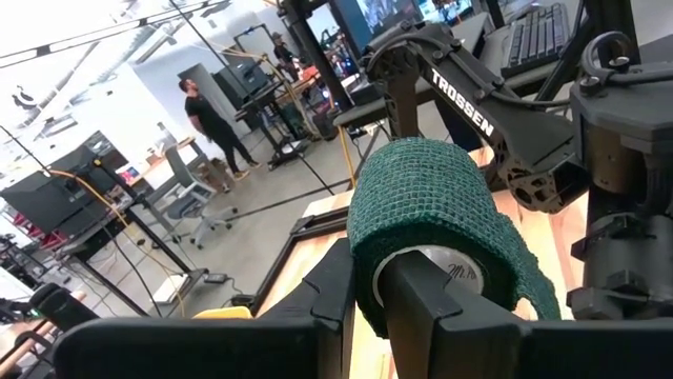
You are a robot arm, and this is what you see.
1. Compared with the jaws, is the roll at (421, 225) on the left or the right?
right
